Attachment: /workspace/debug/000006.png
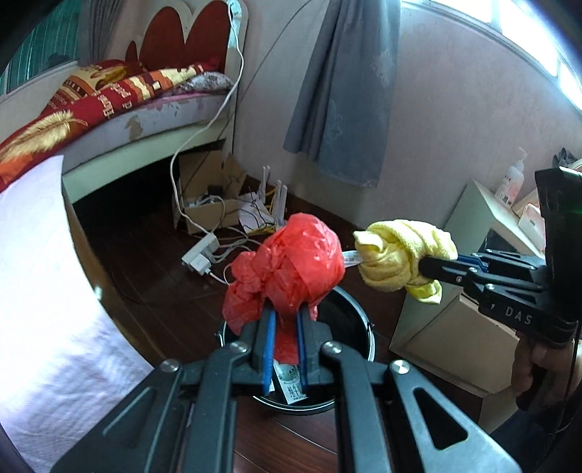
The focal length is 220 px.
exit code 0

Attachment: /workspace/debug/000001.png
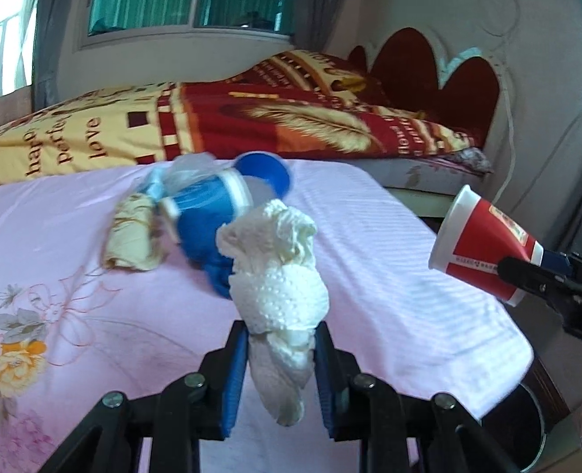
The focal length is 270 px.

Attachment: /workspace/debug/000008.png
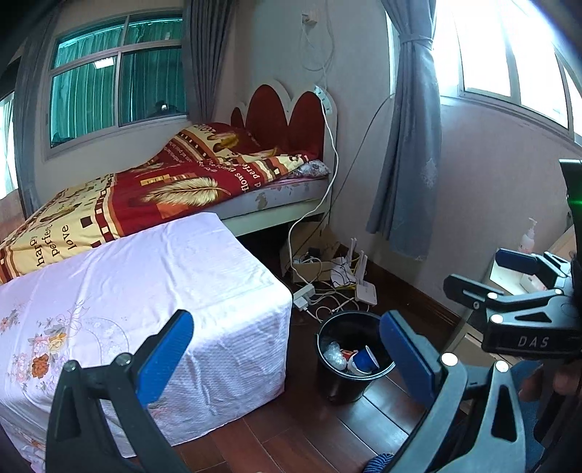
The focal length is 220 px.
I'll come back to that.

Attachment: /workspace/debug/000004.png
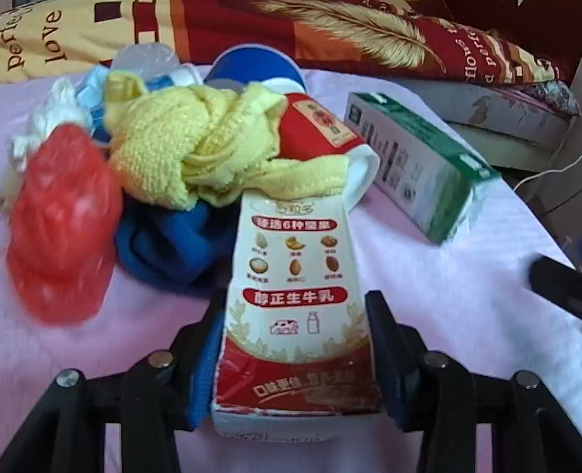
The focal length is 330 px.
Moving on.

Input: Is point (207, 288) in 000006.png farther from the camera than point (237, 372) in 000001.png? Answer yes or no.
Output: yes
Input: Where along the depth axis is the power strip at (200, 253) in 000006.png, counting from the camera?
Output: 64.9 centimeters
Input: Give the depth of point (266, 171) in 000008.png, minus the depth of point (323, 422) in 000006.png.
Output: 55.9 centimeters
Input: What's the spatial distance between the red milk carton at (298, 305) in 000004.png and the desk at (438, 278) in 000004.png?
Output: 10.7 centimeters
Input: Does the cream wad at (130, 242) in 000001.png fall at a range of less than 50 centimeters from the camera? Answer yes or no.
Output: yes
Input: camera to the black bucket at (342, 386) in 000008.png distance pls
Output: 50.6 centimeters
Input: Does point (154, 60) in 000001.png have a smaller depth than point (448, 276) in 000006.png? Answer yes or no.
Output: no
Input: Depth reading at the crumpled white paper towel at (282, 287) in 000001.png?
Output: 10.4 centimeters
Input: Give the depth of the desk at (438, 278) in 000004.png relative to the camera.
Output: 17.8 centimeters
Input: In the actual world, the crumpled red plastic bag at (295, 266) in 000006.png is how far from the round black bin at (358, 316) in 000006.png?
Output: 29.8 centimeters
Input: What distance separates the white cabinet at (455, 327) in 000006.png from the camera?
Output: 37.1 centimeters
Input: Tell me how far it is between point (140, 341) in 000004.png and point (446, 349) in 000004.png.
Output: 14.6 centimeters
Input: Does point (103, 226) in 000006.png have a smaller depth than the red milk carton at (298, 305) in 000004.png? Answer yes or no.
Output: no
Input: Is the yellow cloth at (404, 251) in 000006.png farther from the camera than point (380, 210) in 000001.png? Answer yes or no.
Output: no
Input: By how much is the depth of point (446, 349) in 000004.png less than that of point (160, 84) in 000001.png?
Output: 97.5 centimeters
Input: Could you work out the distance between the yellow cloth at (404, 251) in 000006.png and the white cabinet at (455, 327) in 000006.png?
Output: 40.2 centimeters
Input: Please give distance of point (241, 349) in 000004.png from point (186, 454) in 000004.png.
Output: 5.3 centimeters
